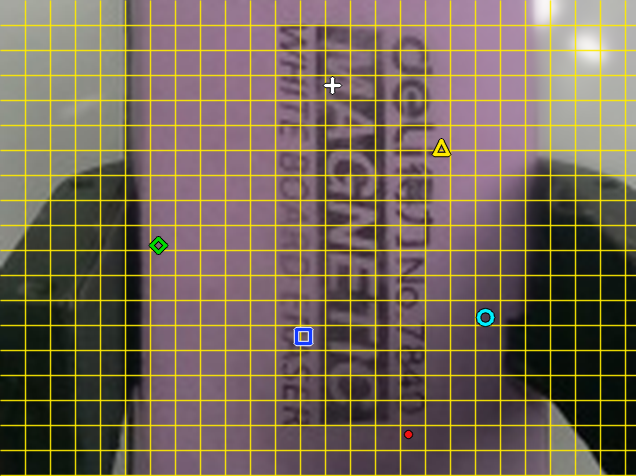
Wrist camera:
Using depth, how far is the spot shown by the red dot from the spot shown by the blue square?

0.7 inches

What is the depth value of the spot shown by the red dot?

3.7 inches

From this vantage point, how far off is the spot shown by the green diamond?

3.4 inches

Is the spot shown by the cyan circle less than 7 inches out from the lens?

yes

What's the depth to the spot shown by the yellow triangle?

3.6 inches

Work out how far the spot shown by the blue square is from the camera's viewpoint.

3.6 inches

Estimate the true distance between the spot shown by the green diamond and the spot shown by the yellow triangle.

1.4 inches

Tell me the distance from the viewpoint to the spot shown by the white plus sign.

3.6 inches

